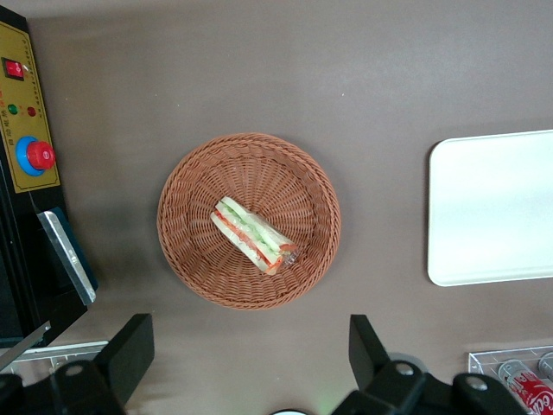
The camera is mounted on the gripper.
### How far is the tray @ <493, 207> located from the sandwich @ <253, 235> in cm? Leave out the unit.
42.2

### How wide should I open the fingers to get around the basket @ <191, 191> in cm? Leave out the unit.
29.5

